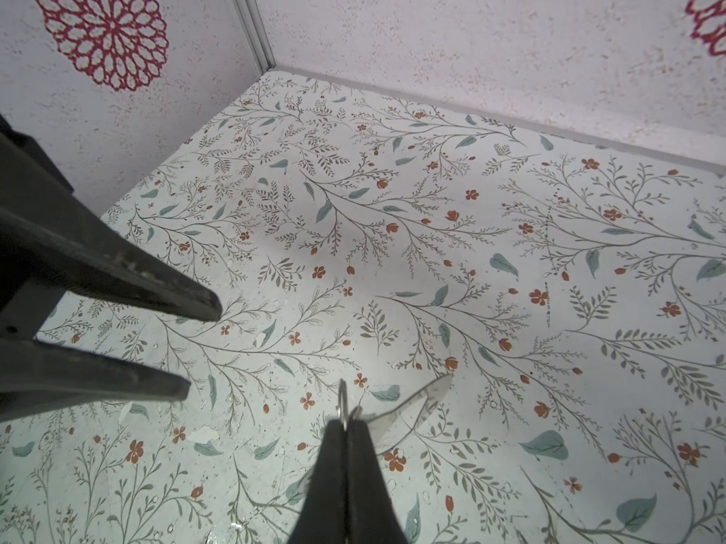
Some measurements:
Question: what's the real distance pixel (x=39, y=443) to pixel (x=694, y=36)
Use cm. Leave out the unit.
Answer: 79.3

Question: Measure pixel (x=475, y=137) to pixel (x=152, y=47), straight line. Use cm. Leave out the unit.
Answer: 56.4

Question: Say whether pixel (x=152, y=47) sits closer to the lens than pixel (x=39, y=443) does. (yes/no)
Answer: no

